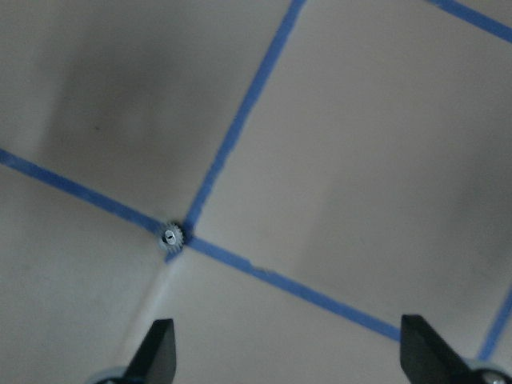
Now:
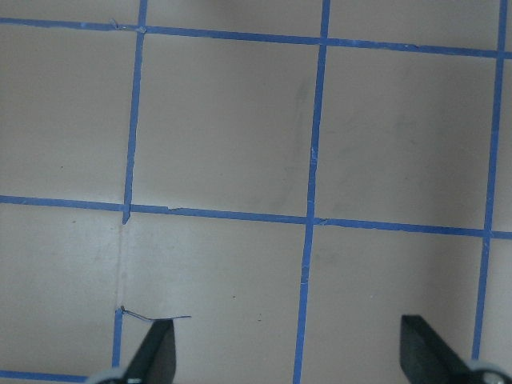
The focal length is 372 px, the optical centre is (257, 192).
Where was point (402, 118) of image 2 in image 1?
out of view
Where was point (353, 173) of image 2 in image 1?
out of view
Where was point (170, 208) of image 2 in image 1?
[251, 264]
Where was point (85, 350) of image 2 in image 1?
out of view
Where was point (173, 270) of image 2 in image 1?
[219, 368]
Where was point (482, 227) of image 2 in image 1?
out of view
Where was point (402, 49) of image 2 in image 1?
out of view
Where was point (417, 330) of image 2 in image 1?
on the gripper
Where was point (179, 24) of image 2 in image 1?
out of view
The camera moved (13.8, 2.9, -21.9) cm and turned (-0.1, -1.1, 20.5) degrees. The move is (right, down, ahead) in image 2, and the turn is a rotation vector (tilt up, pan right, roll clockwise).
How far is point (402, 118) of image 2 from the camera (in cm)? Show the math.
Match in image 1: out of view, so can't triangulate
Depth by eye ≈ 49.5 cm
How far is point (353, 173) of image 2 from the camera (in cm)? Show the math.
Match in image 1: out of view, so can't triangulate
Depth by eye ≈ 49.7 cm
